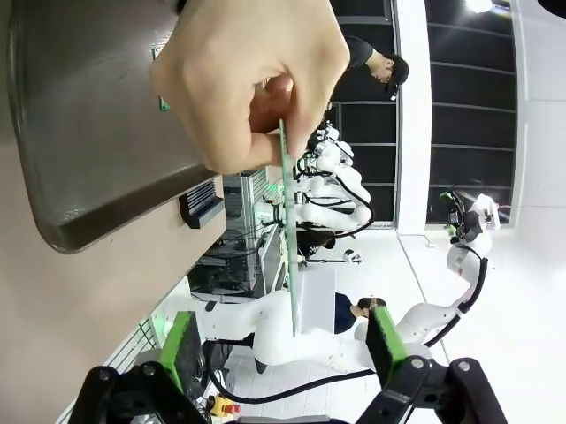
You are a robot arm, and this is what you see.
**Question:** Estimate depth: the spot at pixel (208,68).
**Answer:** 11 centimetres

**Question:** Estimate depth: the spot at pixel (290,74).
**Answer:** 14 centimetres

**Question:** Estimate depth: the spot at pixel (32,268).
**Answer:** 32 centimetres

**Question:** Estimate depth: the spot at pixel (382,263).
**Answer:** 517 centimetres

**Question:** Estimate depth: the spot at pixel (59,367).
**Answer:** 35 centimetres

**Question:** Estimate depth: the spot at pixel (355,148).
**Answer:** 637 centimetres

